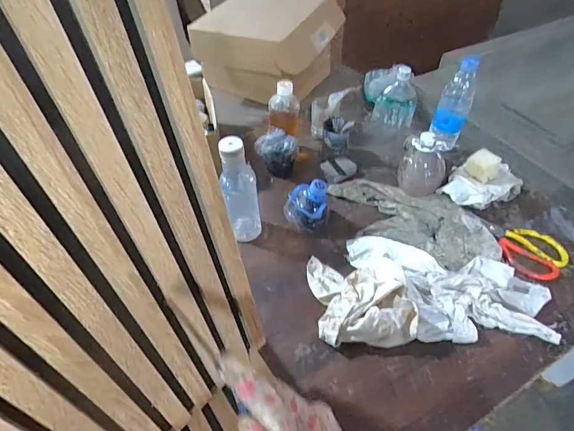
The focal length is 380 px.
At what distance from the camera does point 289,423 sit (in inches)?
10.64

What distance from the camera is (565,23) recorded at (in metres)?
1.42

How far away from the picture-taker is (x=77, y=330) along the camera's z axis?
0.28 m

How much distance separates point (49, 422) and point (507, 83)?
143.6cm

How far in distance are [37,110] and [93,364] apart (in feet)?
0.68

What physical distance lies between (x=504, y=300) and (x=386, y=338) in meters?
0.20

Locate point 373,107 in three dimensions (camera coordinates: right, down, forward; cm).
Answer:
(22.2, -27.6, 96.8)

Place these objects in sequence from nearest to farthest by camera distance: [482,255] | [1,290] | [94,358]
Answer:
[1,290]
[94,358]
[482,255]

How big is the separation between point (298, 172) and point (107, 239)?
26.66 inches

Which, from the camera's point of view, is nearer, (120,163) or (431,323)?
(120,163)

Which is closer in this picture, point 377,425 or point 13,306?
point 13,306

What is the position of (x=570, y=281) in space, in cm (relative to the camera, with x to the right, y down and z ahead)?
(49.3, 11.4, 65.9)

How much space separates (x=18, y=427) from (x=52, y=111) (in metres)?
0.23

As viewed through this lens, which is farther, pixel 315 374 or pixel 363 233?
pixel 363 233

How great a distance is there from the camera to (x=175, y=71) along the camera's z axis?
10.04 inches

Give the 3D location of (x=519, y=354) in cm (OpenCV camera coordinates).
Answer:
(34.4, 20.5, 56.0)

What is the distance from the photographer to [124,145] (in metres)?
0.25

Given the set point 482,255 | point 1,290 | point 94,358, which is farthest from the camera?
point 482,255

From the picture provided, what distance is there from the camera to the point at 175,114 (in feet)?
0.89

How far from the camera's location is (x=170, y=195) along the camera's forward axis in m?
0.29

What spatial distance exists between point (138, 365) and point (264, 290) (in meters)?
0.32

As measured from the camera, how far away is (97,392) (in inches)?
12.63

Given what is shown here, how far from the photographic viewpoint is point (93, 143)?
0.771 feet
